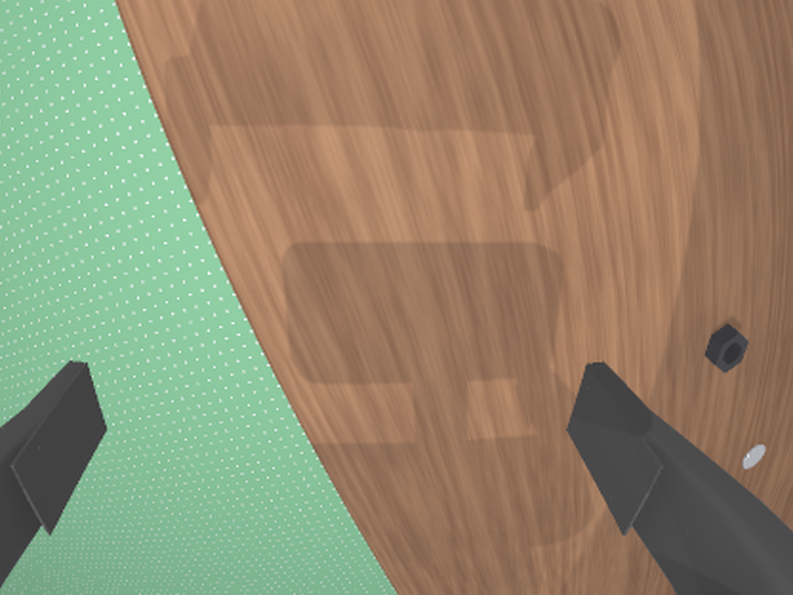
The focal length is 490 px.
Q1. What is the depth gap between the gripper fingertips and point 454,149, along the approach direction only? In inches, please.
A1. 3.1 inches.

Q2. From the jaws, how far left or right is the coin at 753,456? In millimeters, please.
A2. About 263 millimeters right.

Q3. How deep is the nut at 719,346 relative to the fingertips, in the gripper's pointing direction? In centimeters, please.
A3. Around 6.8 centimeters forward.

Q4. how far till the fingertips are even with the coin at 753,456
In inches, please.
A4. The coin at 753,456: 2.8 inches.

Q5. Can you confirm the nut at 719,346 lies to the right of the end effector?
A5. yes

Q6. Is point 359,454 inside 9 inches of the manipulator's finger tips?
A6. yes

